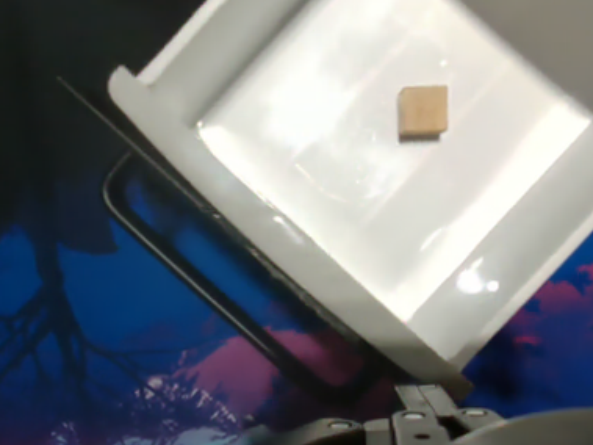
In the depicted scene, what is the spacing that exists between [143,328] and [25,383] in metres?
0.078

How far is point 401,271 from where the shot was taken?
33.4 cm

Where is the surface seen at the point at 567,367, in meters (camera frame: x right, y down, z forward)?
(0.170, 0.091, 0.442)

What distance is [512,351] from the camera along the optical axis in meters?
0.440

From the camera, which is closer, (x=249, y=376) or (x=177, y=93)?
(x=177, y=93)

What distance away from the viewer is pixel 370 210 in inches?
13.13

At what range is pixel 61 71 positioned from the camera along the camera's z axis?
1.414ft

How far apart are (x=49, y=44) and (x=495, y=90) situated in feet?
0.868

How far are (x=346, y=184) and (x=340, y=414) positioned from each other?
17.0 centimetres

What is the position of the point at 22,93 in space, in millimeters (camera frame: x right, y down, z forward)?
(-165, -77, 430)

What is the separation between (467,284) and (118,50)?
258 mm

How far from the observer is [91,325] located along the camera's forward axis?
43.0cm

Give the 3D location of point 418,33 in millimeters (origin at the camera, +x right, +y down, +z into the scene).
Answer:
(57, -88, 334)

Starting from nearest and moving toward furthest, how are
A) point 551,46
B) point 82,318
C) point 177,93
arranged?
point 177,93 < point 551,46 < point 82,318

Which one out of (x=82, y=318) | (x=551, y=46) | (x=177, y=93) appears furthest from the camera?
(x=82, y=318)

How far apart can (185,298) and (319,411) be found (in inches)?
4.27

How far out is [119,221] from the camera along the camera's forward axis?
428 millimetres

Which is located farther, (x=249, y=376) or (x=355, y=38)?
(x=249, y=376)

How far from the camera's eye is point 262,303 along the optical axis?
43.4 centimetres

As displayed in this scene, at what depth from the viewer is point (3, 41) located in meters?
0.430

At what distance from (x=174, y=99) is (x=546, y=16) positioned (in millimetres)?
168

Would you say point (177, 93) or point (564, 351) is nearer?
point (177, 93)

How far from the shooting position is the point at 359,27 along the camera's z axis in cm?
33.4
